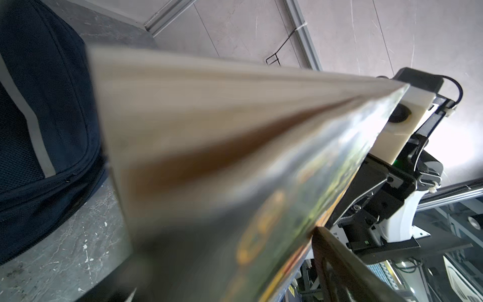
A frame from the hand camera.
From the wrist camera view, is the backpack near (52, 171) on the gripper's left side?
yes
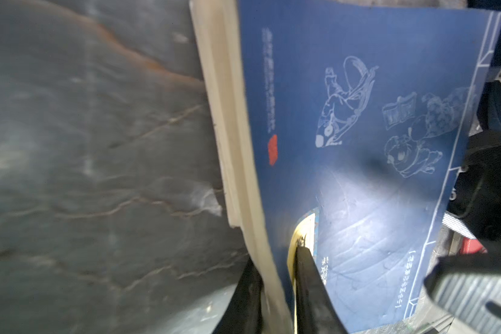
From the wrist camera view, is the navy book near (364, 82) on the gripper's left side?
no
